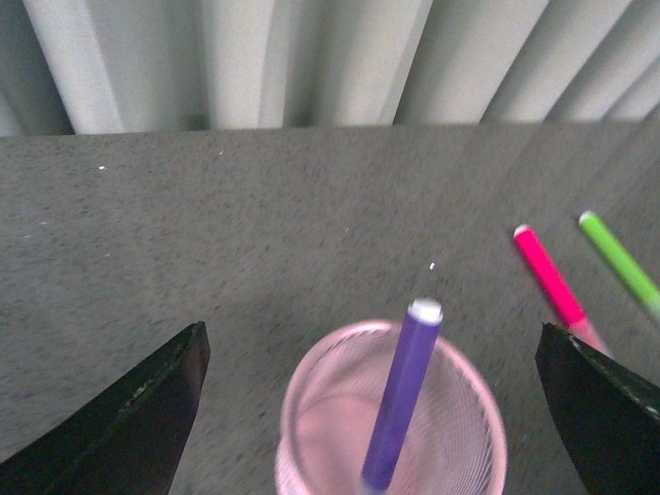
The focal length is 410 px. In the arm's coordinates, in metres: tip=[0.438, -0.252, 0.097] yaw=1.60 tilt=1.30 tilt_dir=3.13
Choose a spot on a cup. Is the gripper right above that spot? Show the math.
Cup: at (328, 433)
Where the gripper would land: below the image
Error right in the image ≈ 0.017 m
Error up in the image ≈ 0.036 m
Image right, in the arm's axes = (cos(yaw), sin(yaw)) = (cos(1.60), sin(1.60)) = (-0.029, 1.000)
Image up, in the arm's axes = (-sin(yaw), cos(yaw)) = (-1.000, -0.029)
Move = error right * image right + error up * image up = 0.017 * (-0.029, 1.000) + 0.036 * (-1.000, -0.029) = (-0.036, 0.016) m
New position = tip + move = (0.438, -0.252) + (-0.036, 0.016) = (0.402, -0.236) m
Distance to move = sqrt((-0.036)^2 + 0.016^2) = 0.039 m
Lined up (within 0.02 m)? 0.039 >= 0.02, so no
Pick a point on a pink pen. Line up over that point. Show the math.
Pink pen: at (571, 314)
Where the gripper would land: below the image
Error right in the image ≈ 0.228 m
Error up in the image ≈ 0.151 m
Image right, in the arm's axes = (cos(yaw), sin(yaw)) = (cos(1.60), sin(1.60)) = (-0.029, 1.000)
Image up, in the arm's axes = (-sin(yaw), cos(yaw)) = (-1.000, -0.029)
Move = error right * image right + error up * image up = 0.228 * (-0.029, 1.000) + 0.151 * (-1.000, -0.029) = (-0.158, 0.224) m
New position = tip + move = (0.438, -0.252) + (-0.158, 0.224) = (0.280, -0.028) m
Distance to move = sqrt((-0.158)^2 + 0.224^2) = 0.274 m
Lined up to begin with (within 0.02 m)? 0.274 >= 0.02, so no
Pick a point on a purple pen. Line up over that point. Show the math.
Purple pen: at (420, 329)
Where the gripper would land: below the image
Error right in the image ≈ 0.035 m
Error up in the image ≈ 0.036 m
Image right, in the arm's axes = (cos(yaw), sin(yaw)) = (cos(1.60), sin(1.60)) = (-0.029, 1.000)
Image up, in the arm's axes = (-sin(yaw), cos(yaw)) = (-1.000, -0.029)
Move = error right * image right + error up * image up = 0.035 * (-0.029, 1.000) + 0.036 * (-1.000, -0.029) = (-0.037, 0.034) m
New position = tip + move = (0.438, -0.252) + (-0.037, 0.034) = (0.401, -0.218) m
Distance to move = sqrt((-0.037)^2 + 0.034^2) = 0.050 m
Lined up to begin with (within 0.02 m)? 0.050 >= 0.02, so no
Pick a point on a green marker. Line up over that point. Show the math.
Green marker: at (592, 226)
Where the gripper would land: below the image
Error right in the image ≈ 0.299 m
Error up in the image ≈ 0.269 m
Image right, in the arm's axes = (cos(yaw), sin(yaw)) = (cos(1.60), sin(1.60)) = (-0.029, 1.000)
Image up, in the arm's axes = (-sin(yaw), cos(yaw)) = (-1.000, -0.029)
Move = error right * image right + error up * image up = 0.299 * (-0.029, 1.000) + 0.269 * (-1.000, -0.029) = (-0.278, 0.291) m
New position = tip + move = (0.438, -0.252) + (-0.278, 0.291) = (0.160, 0.039) m
Distance to move = sqrt((-0.278)^2 + 0.291^2) = 0.402 m
Lined up to begin with (within 0.02 m)? 0.402 >= 0.02, so no
